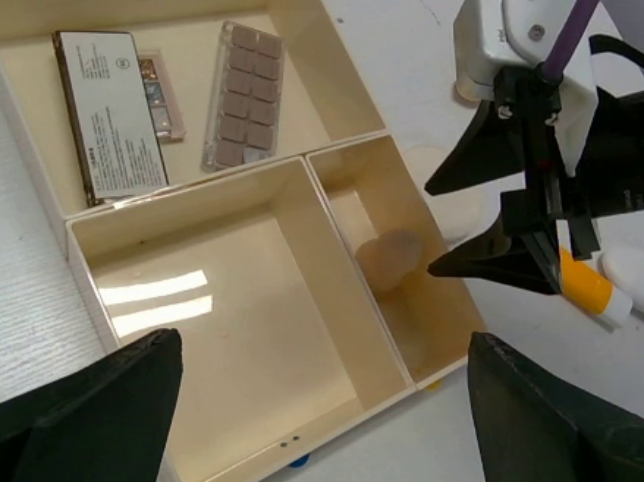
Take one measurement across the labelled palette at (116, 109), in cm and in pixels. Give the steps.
True size ≈ 5.0 cm
Edge pixels: (71, 119), (148, 102)
Size in pixels = √((148 - 71)² + (119 - 102)²) = 79 px
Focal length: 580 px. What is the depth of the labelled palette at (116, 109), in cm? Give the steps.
Depth = focal length × true size / size in pixels = 580 × 5.0 / 79 = 36.7 cm
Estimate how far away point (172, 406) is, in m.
0.14
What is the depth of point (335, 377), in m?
0.41
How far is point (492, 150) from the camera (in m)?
0.33
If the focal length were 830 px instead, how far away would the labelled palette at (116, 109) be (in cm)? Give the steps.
Depth = focal length × true size / size in pixels = 830 × 5.0 / 79 = 52.5 cm
